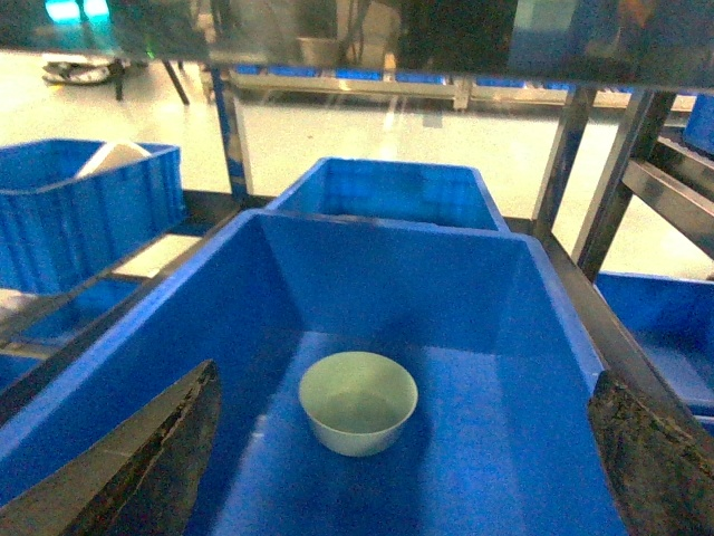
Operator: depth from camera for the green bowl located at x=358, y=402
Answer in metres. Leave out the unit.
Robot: 0.499
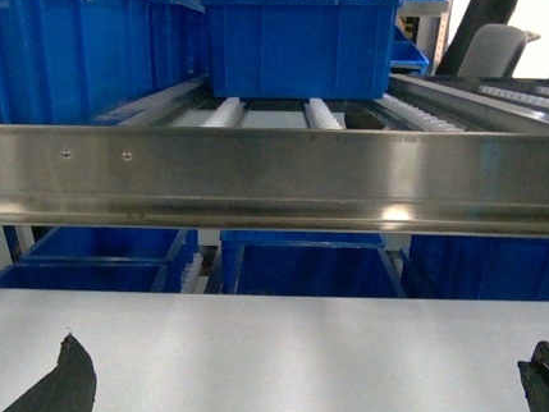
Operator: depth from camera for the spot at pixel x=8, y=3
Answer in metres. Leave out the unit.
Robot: 0.455
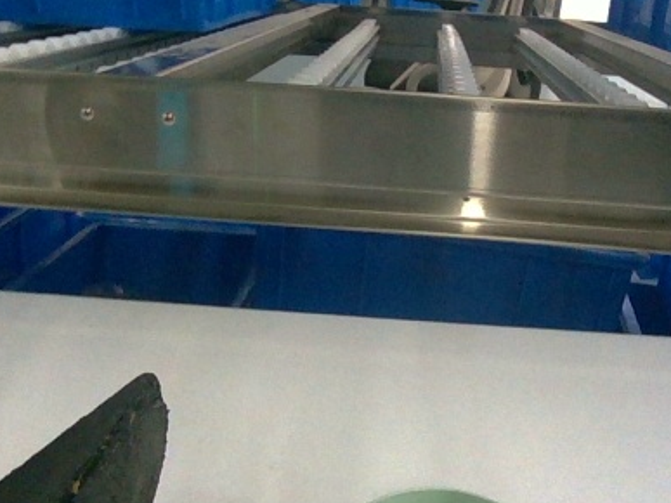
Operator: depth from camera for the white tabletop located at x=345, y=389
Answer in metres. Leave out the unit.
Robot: 0.479
